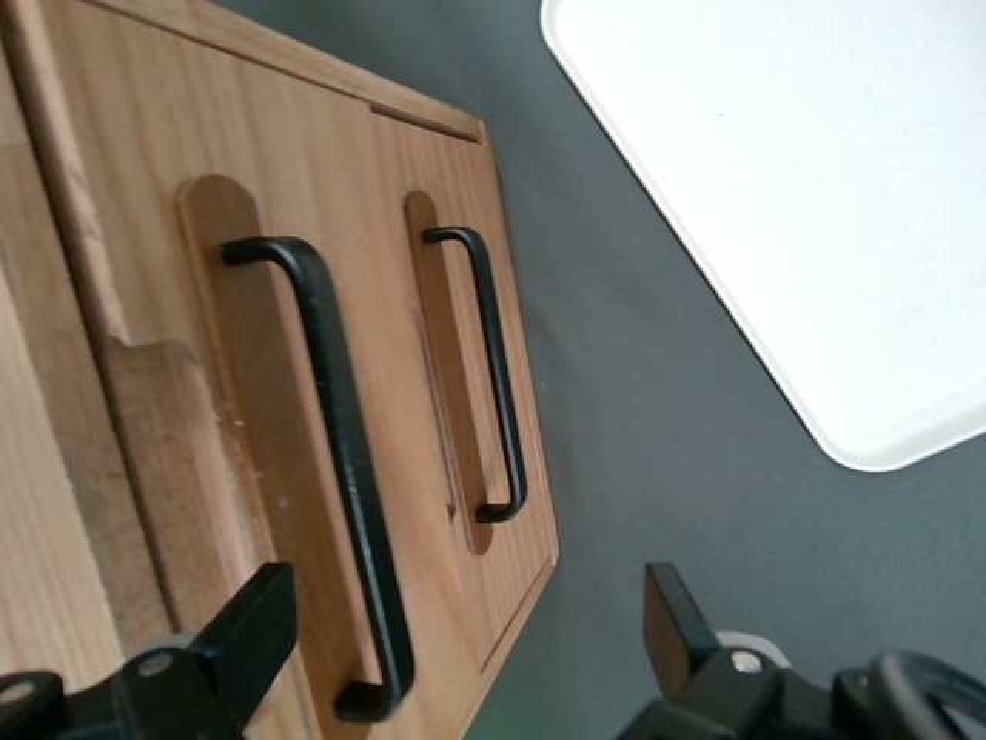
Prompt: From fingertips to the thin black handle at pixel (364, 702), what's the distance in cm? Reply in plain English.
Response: Distance from the fingertips to the thin black handle at pixel (364, 702): 9.3 cm.

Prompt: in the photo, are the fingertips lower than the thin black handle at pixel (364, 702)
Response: No.

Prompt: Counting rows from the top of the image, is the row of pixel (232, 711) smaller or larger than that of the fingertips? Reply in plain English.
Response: The row number is larger for pixel (232, 711).

